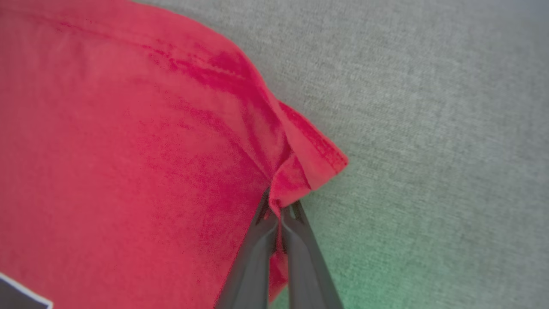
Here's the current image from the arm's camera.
Is the gap between the camera and pixel (510, 111) smaller than 20 centimeters? True or false?
true
How far does the camera sit from pixel (508, 67), in centimeters? Round it.
10 centimeters
Find the real distance, not the image one, between pixel (508, 67) and pixel (510, 111). Use centimeters. Round it.
2 centimeters
